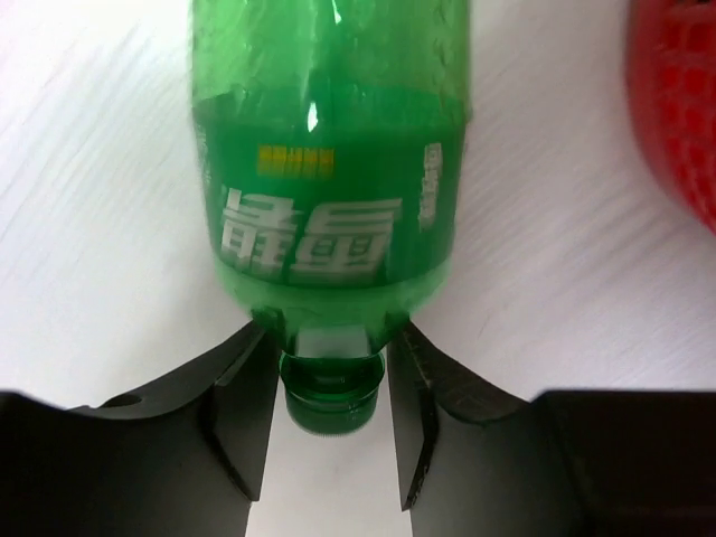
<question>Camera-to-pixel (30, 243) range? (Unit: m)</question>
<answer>Roughly 0.142 m</answer>
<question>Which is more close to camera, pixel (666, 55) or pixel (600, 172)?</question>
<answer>Pixel (666, 55)</answer>
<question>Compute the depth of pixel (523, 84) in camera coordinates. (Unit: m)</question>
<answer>Roughly 0.126 m</answer>
